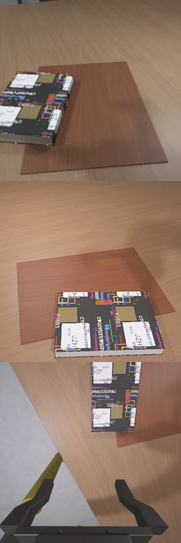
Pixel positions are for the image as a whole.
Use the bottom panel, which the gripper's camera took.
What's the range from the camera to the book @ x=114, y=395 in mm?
336 mm
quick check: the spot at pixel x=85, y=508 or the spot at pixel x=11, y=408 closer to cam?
the spot at pixel x=11, y=408
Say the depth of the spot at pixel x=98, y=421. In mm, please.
353 mm
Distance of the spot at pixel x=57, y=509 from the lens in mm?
1290 mm
